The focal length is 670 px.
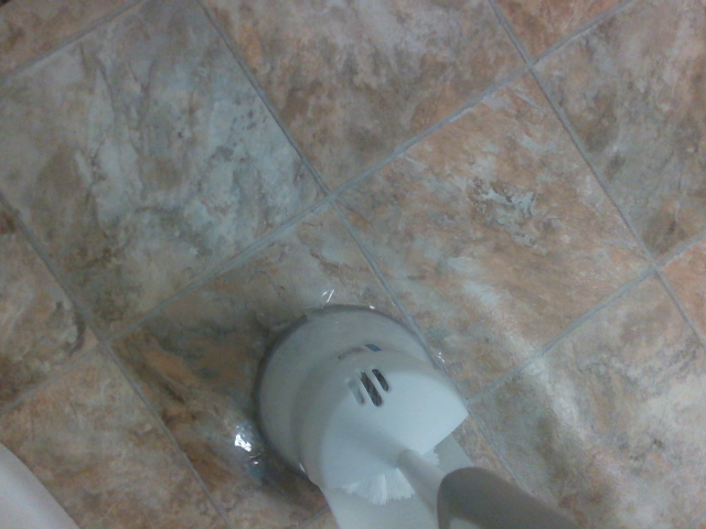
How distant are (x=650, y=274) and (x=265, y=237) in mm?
255

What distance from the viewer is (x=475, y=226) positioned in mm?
424

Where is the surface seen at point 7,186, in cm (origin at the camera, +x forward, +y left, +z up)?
(37.1, 19.1, 3.8)

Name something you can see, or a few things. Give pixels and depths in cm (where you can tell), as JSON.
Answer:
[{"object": "tiled floor", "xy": [496, 220], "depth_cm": 42.6}, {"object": "toilet brush", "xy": [381, 475]}]

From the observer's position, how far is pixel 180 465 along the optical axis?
15.27 inches

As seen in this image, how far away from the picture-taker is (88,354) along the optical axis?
37.8 cm

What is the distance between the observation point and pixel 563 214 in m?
0.435

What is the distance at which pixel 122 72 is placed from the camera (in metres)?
0.382

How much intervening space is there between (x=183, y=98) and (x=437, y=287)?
18.9cm

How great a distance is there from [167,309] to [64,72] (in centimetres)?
14.4

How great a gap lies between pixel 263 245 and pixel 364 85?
116 mm

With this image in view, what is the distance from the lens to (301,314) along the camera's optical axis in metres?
0.401

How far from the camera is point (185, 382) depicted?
1.274ft

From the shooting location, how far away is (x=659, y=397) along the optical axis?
449 millimetres

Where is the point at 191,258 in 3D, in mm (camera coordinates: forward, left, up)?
(388, 95, -2)
